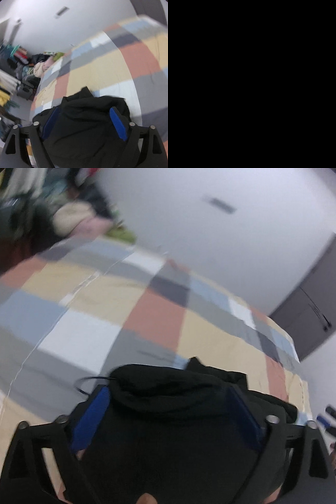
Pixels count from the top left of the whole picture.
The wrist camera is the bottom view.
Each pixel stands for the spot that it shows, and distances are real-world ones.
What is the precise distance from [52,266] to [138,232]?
137.3 centimetres

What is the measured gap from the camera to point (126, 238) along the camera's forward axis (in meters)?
1.346

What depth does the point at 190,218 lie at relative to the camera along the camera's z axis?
1.335 meters

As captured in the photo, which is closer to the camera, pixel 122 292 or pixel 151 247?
pixel 122 292

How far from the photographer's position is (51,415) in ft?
0.798

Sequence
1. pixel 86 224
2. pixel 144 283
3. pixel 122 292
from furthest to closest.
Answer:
pixel 86 224
pixel 144 283
pixel 122 292

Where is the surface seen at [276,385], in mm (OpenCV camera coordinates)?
(503, 226, 589)

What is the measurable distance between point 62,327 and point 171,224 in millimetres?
1608

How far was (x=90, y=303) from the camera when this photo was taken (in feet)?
1.544

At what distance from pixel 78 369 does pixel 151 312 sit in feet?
1.039

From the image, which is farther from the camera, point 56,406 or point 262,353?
point 262,353

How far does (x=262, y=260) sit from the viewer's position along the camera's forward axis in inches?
57.78

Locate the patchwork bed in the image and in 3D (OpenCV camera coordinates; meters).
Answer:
(93,328), at (-0.214, -0.022, 0.423)

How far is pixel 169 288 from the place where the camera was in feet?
2.287

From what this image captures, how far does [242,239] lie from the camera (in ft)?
4.489

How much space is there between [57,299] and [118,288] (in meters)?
0.231

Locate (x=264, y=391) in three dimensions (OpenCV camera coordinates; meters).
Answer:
(0.395, 0.225, 0.536)

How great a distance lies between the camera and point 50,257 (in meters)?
0.527

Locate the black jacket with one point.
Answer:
(170, 439)
